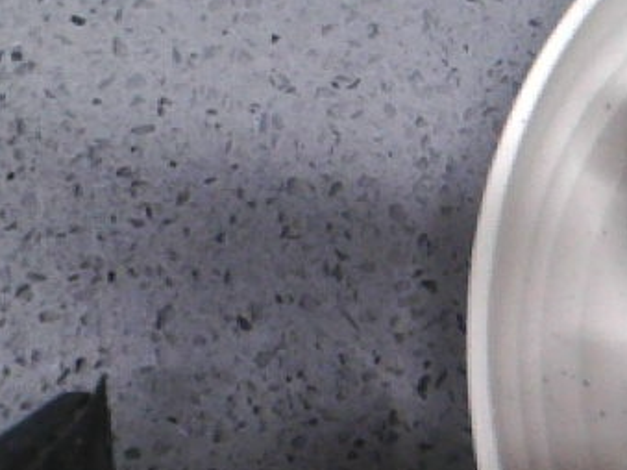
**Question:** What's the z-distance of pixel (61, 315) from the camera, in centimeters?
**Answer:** 15.2 centimeters.

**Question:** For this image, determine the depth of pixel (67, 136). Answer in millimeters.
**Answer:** 159 millimeters.

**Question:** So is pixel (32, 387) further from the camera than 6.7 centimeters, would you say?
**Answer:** Yes.

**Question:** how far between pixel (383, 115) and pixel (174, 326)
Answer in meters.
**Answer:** 0.053 meters.

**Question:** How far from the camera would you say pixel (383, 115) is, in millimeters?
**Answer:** 166 millimeters.

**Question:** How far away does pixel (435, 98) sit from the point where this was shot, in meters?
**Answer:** 0.168 meters.

